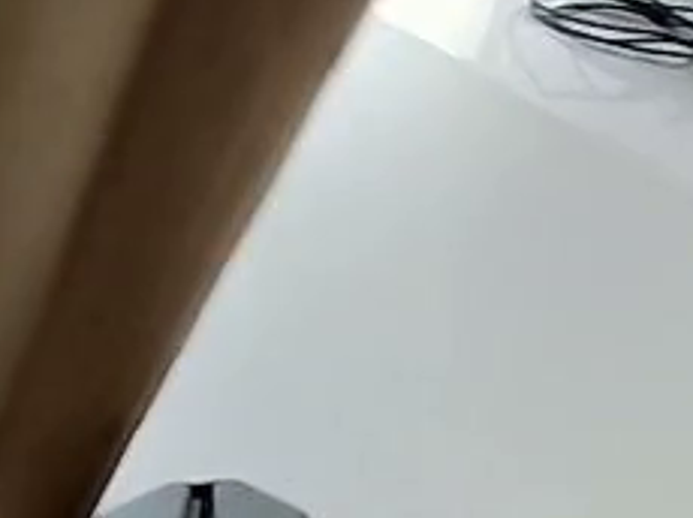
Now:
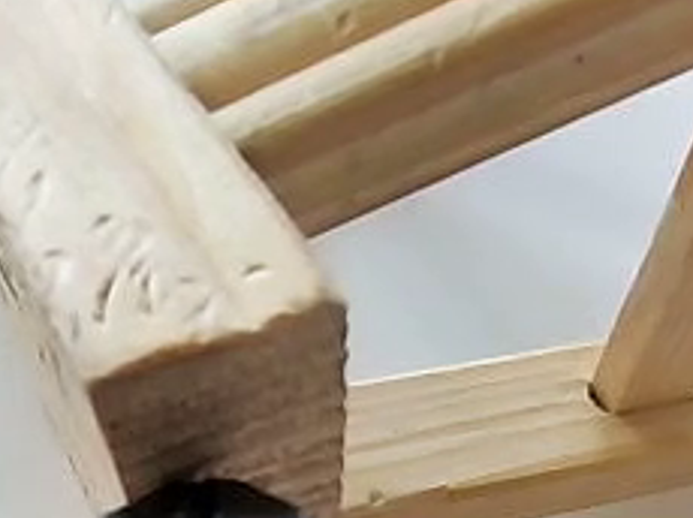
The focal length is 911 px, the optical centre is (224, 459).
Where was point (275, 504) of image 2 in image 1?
on the gripper
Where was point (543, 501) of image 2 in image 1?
out of view
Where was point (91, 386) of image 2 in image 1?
moved
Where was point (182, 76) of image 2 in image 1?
out of view
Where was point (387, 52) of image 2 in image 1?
out of view
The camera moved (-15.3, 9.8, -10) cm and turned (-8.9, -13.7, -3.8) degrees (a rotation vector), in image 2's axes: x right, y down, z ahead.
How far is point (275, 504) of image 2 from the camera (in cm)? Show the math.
Match in image 1: it moves with the camera, so can't triangulate
Depth: about 8.8 cm
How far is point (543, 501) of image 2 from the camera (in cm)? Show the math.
Match in image 1: out of view, so can't triangulate
Depth: about 20.2 cm
